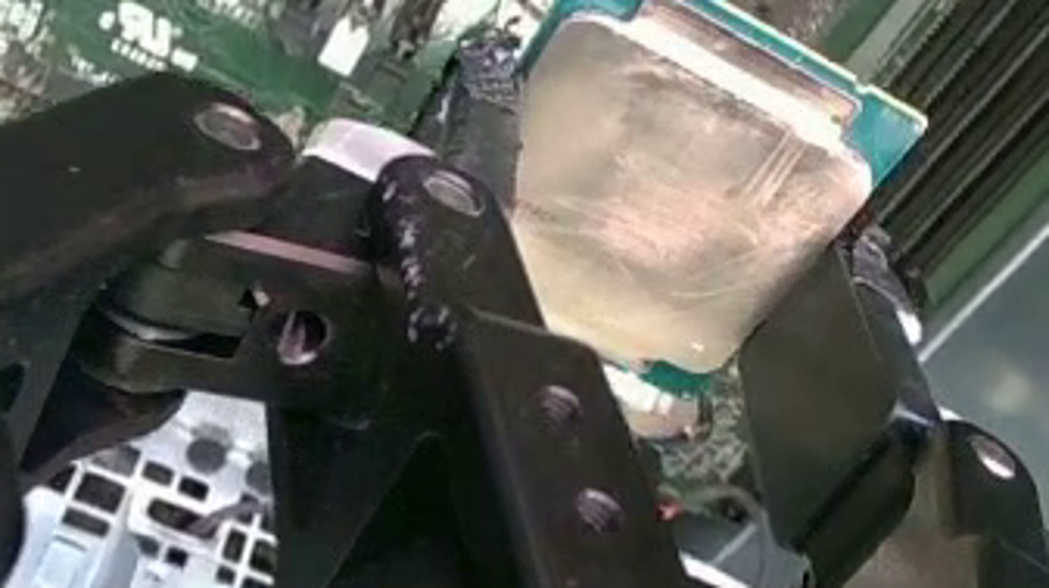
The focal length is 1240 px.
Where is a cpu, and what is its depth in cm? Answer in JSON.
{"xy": [689, 178], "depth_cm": 14.4}
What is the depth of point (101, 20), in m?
0.250
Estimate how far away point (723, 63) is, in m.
0.137
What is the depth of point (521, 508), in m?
0.076
